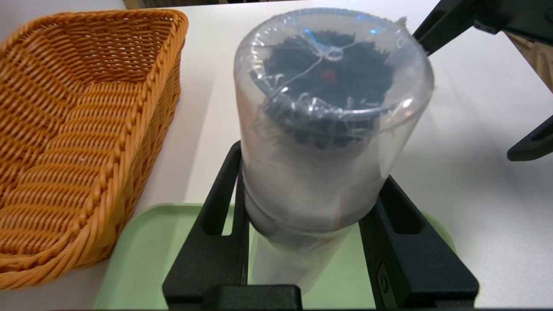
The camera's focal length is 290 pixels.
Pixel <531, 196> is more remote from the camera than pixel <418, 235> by 15.9 centimetres.
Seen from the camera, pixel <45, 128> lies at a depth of 31.0 centimetres.
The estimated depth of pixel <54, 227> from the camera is 24.3 centimetres.
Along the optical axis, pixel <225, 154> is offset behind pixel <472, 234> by 7.0 centimetres.
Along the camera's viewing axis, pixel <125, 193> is 23.7 centimetres out.
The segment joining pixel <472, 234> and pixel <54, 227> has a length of 35.3 centimetres.
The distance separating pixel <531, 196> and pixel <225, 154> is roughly 28.4 centimetres.
